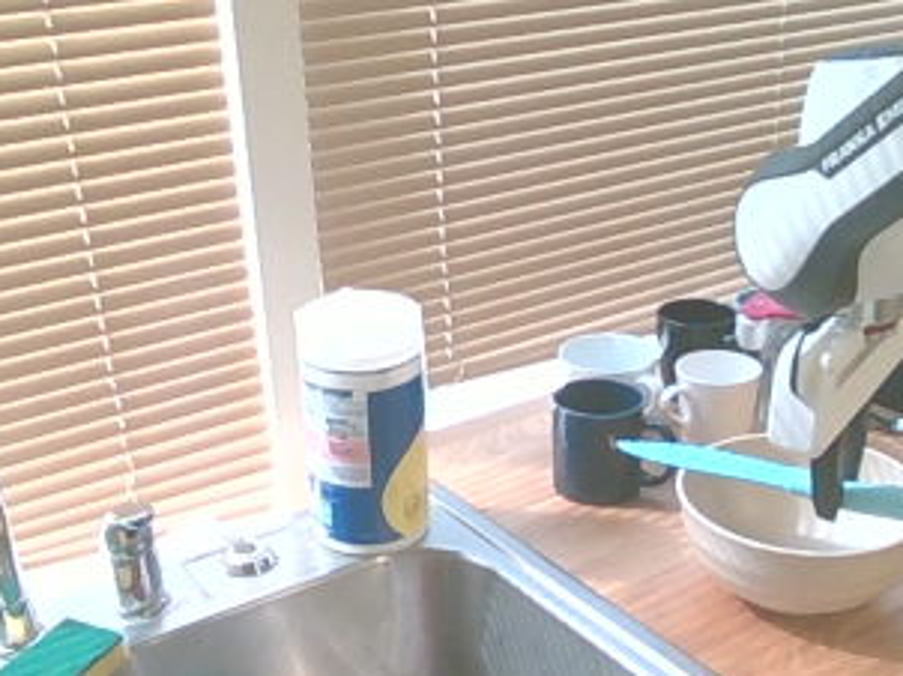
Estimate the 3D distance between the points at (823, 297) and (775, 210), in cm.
5.6
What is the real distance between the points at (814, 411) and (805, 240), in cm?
16.8
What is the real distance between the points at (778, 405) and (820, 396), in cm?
2.8
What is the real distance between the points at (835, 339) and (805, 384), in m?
0.039
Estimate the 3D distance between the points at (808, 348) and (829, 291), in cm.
12.2
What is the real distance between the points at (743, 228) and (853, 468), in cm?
29.9
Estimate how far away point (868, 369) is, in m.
0.842
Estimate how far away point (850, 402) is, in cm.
82.8
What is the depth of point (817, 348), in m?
0.779
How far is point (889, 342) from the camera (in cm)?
86.6
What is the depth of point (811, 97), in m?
0.760
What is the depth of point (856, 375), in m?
0.825
